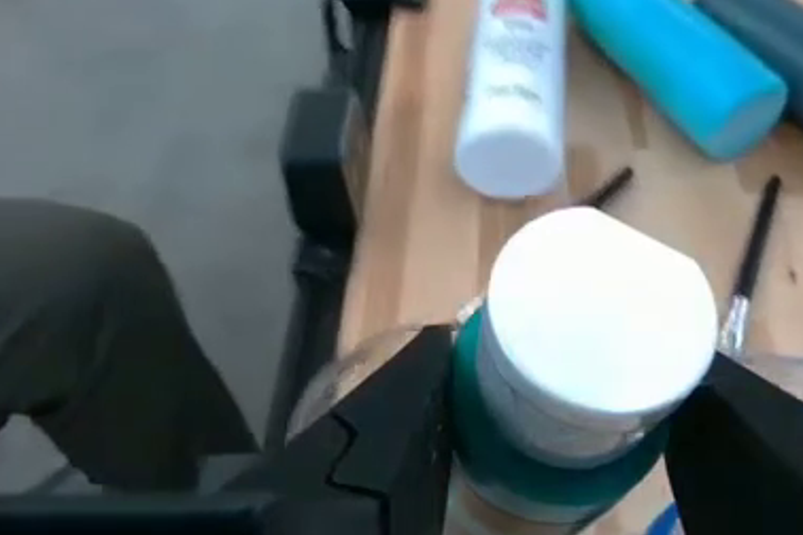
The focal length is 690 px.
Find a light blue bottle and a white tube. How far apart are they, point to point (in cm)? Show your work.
Light blue bottle: at (674, 47), depth ~ 34.4 cm
White tube: at (513, 47), depth ~ 32.3 cm
Gap in the image plane ~ 8.2 cm
Depth gap = 34.4 - 32.3 = 2.1 cm
Straight-line distance = sqrt(gap in the image plane**2 + depth gap**2) = sqrt(8.2**2 + 2.1**2) = 8.5 cm
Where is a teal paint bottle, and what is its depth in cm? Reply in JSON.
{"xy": [581, 366], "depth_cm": 7.6}
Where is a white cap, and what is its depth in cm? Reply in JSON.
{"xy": [600, 317], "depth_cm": 8.0}
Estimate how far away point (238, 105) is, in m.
1.58
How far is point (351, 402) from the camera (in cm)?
7.8
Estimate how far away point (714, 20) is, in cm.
37.5
